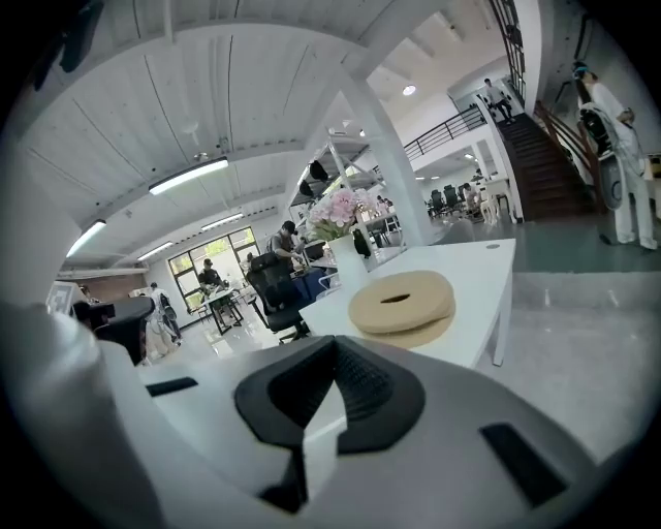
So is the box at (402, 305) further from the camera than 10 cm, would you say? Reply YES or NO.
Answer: YES
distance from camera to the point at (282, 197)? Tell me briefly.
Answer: Depth: 427 cm.
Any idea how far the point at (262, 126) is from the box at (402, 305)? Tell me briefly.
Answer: Straight line: 267 cm.
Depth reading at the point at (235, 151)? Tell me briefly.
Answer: Somewhere near 189 cm.
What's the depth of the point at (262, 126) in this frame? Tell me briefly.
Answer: Somewhere near 167 cm.
